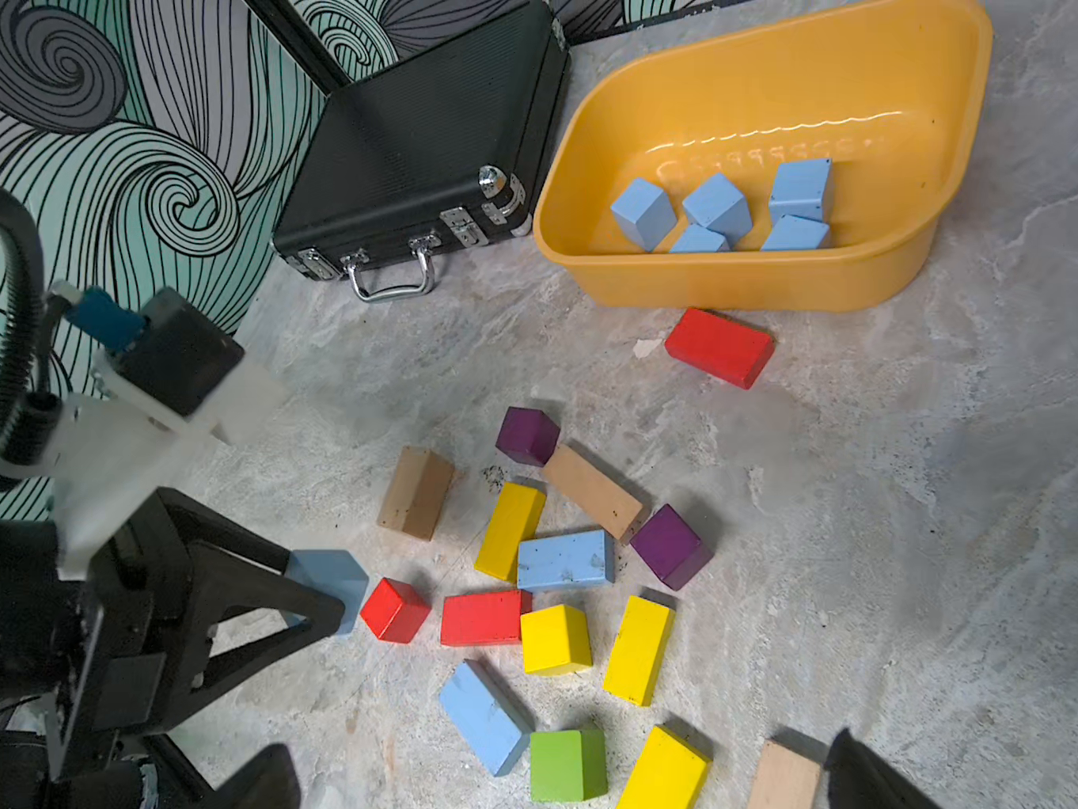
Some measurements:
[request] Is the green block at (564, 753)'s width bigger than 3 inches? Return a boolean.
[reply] False
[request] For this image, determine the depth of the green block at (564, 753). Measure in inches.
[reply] About 10.7 inches.
